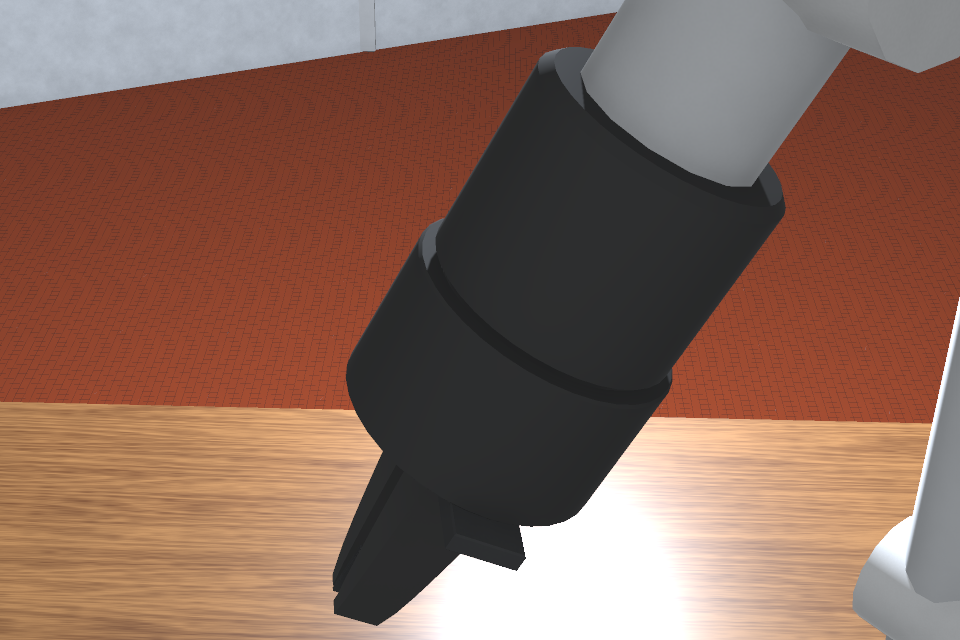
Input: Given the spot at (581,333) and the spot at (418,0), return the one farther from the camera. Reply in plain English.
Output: The spot at (418,0) is the more distant one.
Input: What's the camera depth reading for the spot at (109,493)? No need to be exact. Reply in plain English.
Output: 1060 millimetres.
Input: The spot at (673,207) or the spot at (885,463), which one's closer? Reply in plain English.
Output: That would be the spot at (673,207).
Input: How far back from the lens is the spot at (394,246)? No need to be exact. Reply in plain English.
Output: Roughly 2958 millimetres from the viewpoint.
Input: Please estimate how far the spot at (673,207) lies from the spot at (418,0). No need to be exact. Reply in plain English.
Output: 3612 millimetres
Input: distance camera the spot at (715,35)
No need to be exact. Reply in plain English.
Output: Close to 321 millimetres.
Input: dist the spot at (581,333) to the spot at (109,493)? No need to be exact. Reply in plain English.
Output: Straight line: 786 millimetres.
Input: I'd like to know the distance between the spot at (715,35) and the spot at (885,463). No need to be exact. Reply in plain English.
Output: My estimate is 846 millimetres.
